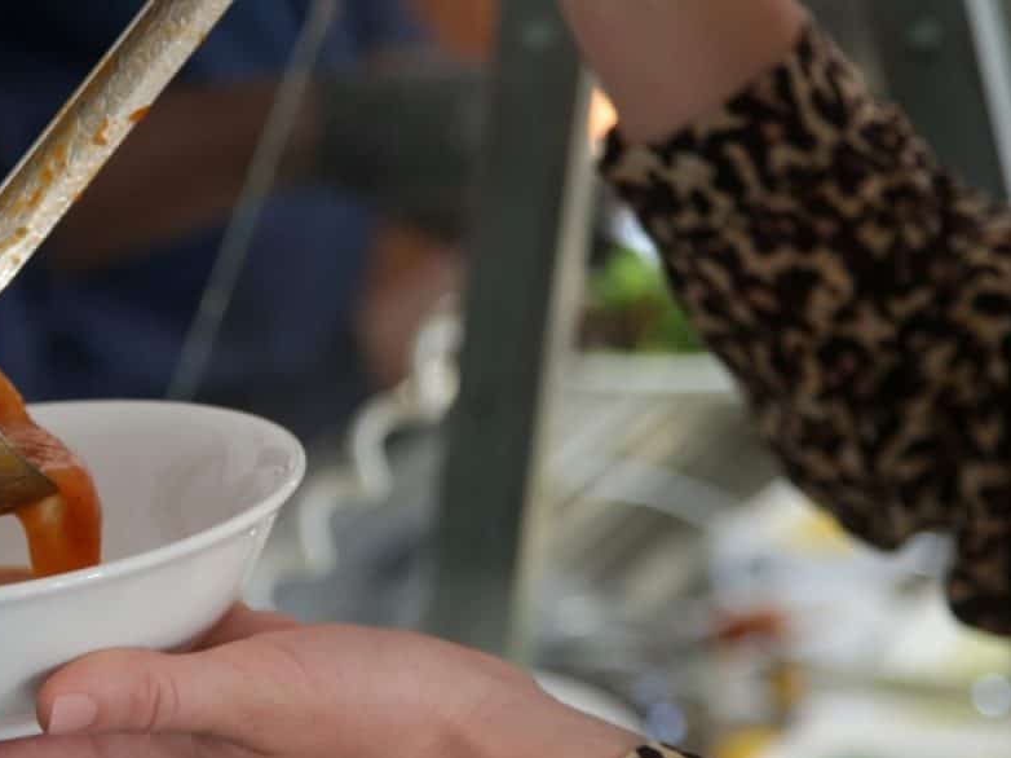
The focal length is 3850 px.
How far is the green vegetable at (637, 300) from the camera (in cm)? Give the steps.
Endpoints: (587, 333), (696, 333)
Actual size ≈ 5.0 cm
Size in the image = 696 - 587 = 109 px
Depth = focal length · actual size / size in the image = 3850 · 5.0 / 109 = 176.6 cm
